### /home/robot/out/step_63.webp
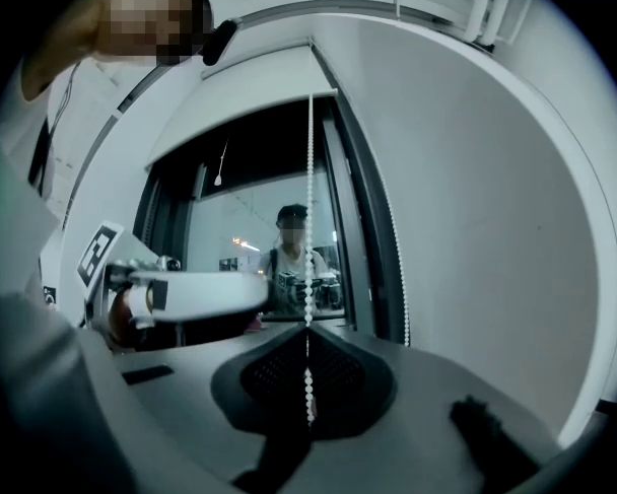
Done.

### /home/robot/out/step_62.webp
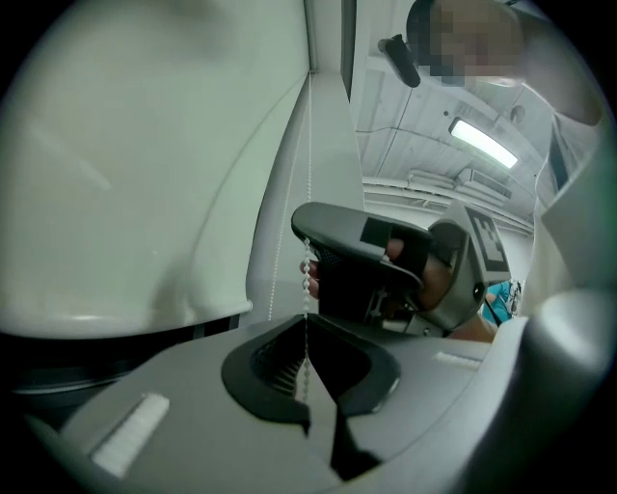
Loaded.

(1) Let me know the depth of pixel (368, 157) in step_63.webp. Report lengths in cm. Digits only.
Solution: 26.9
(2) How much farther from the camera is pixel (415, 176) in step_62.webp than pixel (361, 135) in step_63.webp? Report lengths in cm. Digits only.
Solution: 132.2
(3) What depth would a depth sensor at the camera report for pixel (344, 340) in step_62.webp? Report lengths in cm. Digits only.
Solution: 6.5
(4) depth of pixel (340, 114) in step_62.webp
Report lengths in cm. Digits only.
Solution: 41.1
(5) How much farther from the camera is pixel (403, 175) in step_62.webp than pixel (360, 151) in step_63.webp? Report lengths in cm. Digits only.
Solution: 157.5
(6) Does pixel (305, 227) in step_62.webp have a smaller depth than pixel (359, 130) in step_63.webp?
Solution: yes
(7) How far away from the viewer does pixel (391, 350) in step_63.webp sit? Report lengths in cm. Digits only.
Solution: 6.2
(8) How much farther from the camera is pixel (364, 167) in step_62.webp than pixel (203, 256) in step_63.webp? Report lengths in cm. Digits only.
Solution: 134.5
